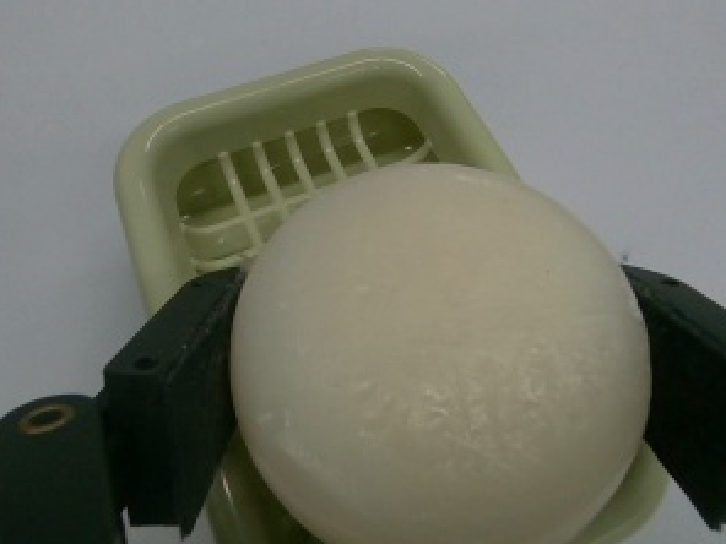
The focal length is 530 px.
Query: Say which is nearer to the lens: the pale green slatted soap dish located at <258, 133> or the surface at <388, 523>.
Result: The surface at <388, 523>.
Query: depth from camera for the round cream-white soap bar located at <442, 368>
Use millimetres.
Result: 69 mm.
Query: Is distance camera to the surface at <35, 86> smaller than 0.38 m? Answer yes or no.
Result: Yes.
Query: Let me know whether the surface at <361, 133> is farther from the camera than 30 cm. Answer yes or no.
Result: No.
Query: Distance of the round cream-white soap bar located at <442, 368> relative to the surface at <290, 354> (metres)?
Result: 0.021 m.
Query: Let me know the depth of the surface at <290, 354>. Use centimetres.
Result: 7.3 cm.
